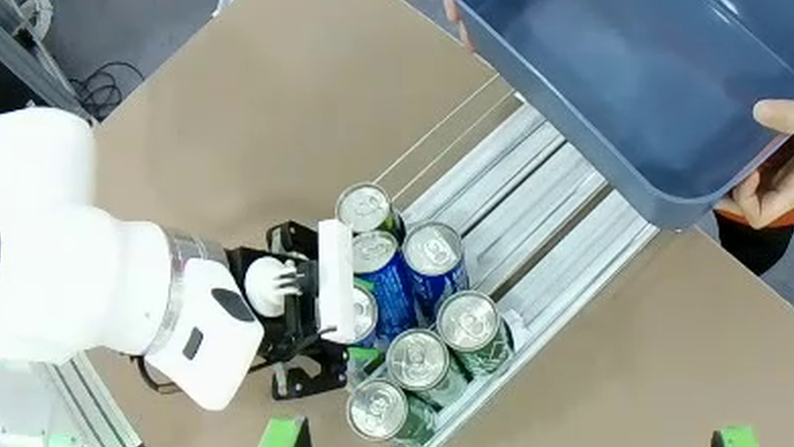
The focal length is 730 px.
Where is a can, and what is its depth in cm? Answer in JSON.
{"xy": [470, 326], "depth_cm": 59.6}
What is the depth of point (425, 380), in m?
0.587
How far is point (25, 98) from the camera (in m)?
1.816
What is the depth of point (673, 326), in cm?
71.6
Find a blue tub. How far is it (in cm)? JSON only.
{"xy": [624, 11], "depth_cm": 61.2}
